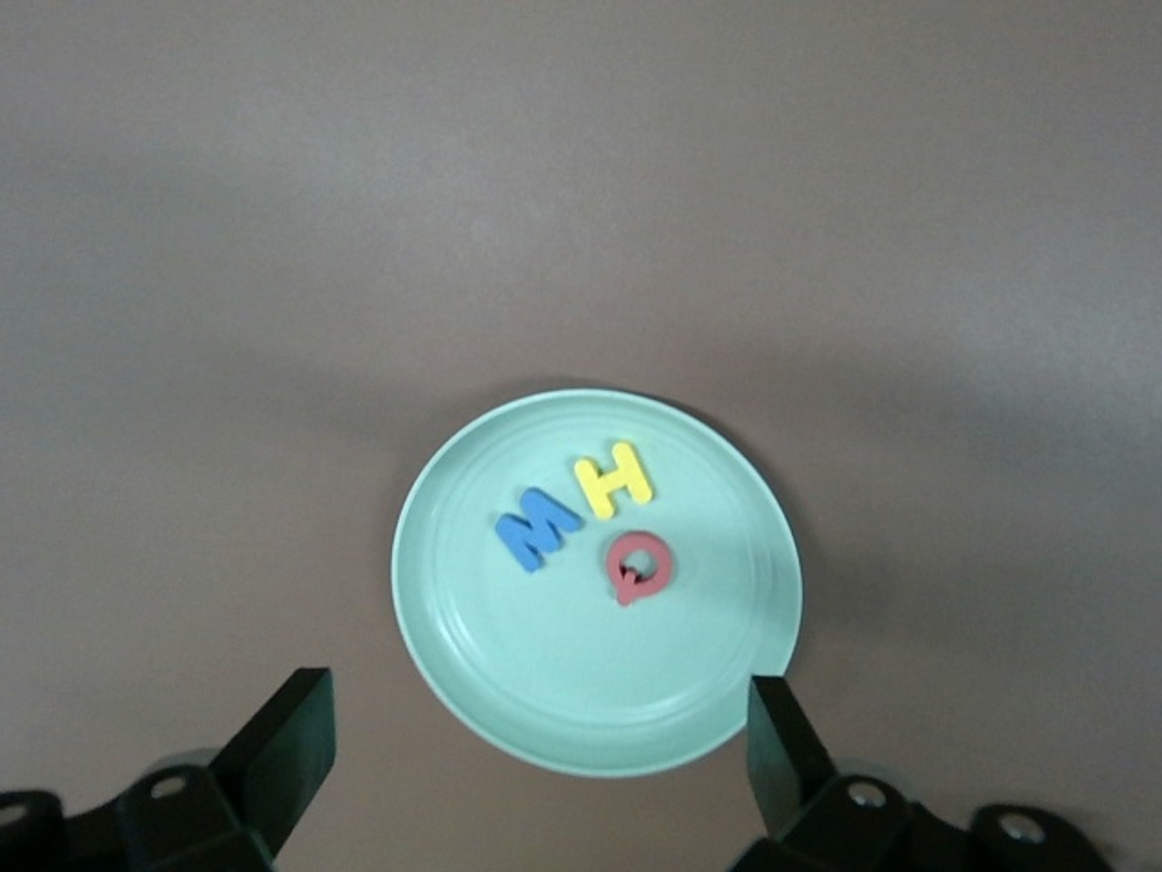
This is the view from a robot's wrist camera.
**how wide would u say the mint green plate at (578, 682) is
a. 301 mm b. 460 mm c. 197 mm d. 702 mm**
c

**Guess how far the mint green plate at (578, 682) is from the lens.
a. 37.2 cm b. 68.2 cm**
a

